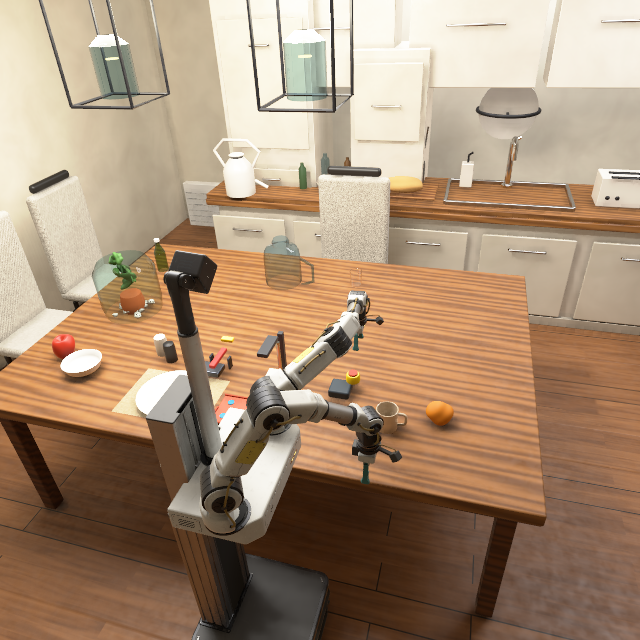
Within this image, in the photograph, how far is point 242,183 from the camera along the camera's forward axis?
3.941 meters

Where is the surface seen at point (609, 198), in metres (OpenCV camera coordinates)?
(1.938, -0.813, 3.467)

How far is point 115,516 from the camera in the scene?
8.796 ft

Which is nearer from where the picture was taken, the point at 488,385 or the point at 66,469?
the point at 488,385

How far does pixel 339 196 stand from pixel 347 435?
6.255ft

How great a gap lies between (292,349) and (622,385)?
7.443 feet

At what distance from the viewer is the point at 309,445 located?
1.974 m

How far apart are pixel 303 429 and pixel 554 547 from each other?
4.543 ft

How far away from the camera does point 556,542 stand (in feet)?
8.050

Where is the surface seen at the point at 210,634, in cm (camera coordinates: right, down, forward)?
(-41.0, 117.8, 194.0)

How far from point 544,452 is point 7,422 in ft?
9.067

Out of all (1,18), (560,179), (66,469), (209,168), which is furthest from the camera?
(209,168)

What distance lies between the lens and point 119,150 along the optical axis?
15.604ft

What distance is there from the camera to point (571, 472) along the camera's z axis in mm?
2787

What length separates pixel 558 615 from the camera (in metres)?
2.178

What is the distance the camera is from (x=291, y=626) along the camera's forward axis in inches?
76.84

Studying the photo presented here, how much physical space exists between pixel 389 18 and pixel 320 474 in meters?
3.059

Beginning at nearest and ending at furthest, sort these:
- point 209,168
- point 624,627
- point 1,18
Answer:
point 624,627, point 1,18, point 209,168

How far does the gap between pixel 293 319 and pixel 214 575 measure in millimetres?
1304

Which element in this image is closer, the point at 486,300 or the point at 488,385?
the point at 488,385

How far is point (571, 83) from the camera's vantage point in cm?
337.9

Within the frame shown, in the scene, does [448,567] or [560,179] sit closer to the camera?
[448,567]

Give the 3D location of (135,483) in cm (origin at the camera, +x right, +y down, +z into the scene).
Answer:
(-101.6, 90.1, 285.3)
